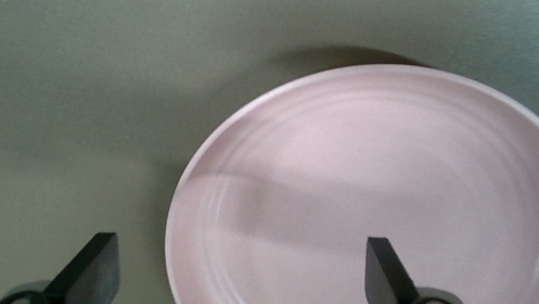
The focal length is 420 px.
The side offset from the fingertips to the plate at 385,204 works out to 0.068 metres right.
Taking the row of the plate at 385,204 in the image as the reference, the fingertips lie below it.
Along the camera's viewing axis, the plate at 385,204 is 0.209 metres out.
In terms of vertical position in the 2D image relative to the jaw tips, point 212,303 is further down.
